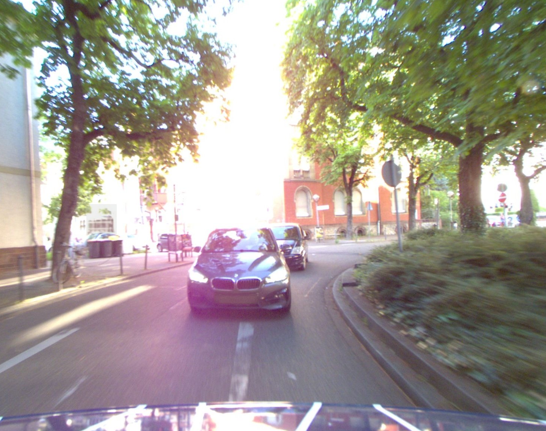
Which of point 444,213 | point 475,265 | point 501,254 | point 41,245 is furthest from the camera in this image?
point 444,213

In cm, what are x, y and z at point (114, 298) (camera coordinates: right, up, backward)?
(-394, -204, -775)

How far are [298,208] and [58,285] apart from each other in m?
24.2

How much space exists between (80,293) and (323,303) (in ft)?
20.2

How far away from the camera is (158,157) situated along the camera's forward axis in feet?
46.7

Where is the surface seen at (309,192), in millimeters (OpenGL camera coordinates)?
(2862, 1945, -31194)

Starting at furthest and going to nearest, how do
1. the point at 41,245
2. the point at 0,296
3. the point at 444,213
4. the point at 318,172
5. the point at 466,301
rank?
the point at 444,213, the point at 318,172, the point at 41,245, the point at 0,296, the point at 466,301

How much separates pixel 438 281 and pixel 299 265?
20.4 ft

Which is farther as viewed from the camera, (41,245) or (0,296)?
(41,245)

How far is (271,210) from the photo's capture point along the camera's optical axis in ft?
99.3

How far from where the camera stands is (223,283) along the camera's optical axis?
5.33 meters

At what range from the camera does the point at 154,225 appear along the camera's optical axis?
4385 centimetres

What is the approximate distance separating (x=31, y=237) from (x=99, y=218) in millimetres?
37221

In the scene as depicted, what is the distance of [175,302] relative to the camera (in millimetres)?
7175

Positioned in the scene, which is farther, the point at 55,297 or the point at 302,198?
the point at 302,198

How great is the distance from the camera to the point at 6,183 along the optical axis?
1095 cm

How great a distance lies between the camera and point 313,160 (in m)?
31.7

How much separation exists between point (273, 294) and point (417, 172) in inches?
1215

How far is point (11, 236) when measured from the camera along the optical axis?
1097 centimetres

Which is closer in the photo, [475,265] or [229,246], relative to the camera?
[475,265]

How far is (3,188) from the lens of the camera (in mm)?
10812

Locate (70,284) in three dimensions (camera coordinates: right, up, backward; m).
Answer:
(-6.11, -2.08, -9.18)

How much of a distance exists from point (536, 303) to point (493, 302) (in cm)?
56
